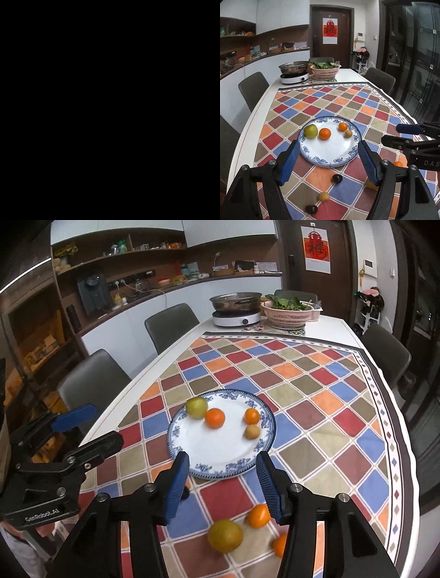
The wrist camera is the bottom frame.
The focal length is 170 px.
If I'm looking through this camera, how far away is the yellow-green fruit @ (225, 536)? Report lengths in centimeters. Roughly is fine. Roughly 17cm from the viewpoint.
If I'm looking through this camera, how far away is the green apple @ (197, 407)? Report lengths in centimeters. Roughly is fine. Roughly 34cm from the viewpoint.
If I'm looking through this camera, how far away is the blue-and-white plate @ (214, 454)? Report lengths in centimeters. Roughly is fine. Roughly 30cm from the viewpoint.
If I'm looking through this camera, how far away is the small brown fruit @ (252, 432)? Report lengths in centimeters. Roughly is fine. Roughly 30cm from the viewpoint.
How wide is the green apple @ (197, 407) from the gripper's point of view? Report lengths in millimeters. My estimate is 48mm.
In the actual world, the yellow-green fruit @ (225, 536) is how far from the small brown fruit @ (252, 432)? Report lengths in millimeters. I get 183mm.
